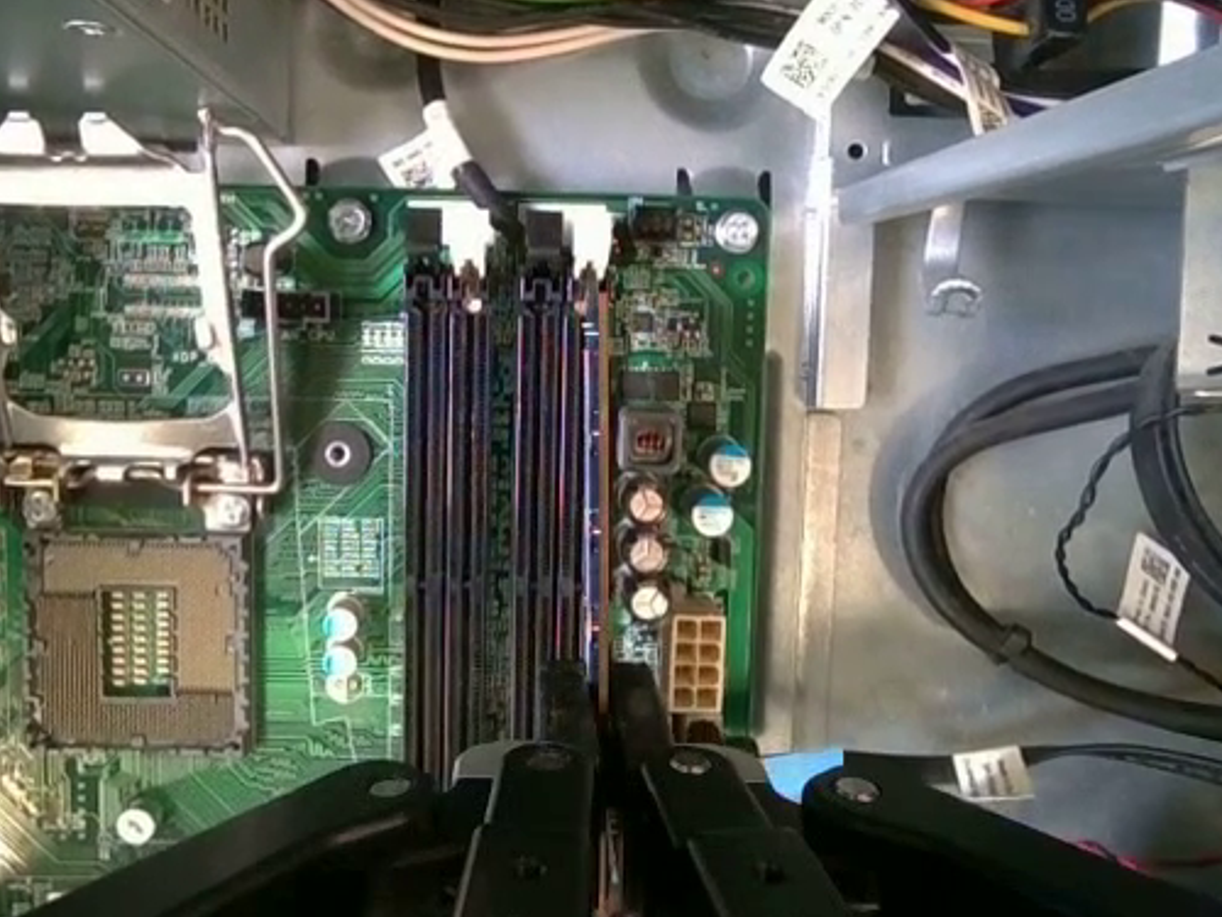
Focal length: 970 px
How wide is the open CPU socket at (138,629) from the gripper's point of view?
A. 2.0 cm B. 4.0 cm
B
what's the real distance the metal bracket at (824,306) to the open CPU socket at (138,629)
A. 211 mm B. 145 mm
B
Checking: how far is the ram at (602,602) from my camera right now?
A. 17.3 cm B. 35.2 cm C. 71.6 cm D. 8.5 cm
A
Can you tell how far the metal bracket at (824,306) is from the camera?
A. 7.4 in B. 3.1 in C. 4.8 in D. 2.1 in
A
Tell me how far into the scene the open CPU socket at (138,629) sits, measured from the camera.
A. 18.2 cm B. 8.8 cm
A
